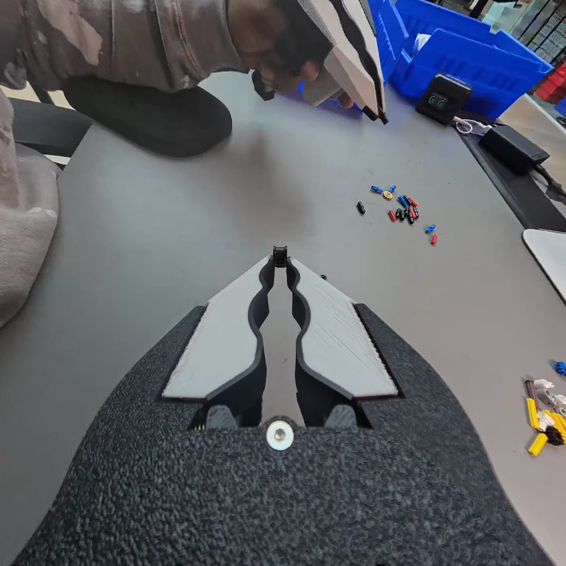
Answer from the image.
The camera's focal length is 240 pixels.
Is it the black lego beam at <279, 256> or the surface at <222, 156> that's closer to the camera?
The black lego beam at <279, 256>.
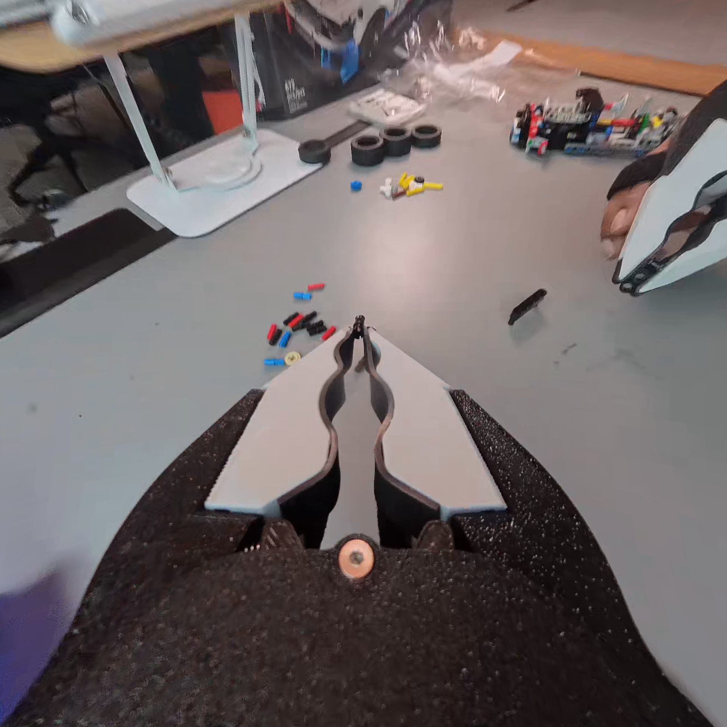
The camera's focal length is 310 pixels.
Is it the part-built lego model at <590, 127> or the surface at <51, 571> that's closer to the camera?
The surface at <51, 571>.
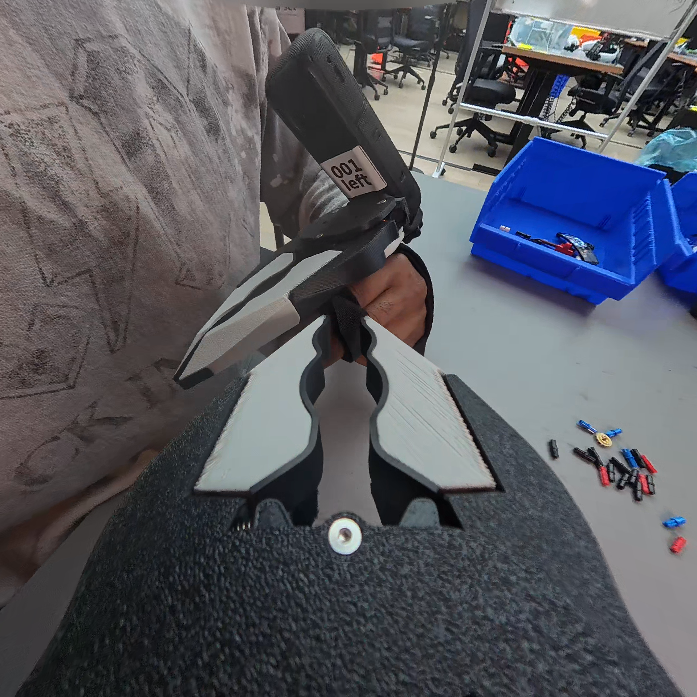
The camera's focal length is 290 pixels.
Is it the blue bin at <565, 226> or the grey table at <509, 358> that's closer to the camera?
The grey table.
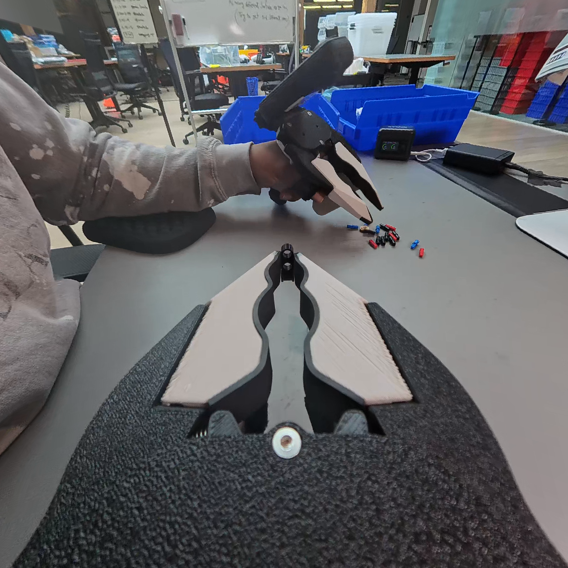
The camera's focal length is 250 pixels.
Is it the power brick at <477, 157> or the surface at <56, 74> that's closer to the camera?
The power brick at <477, 157>.
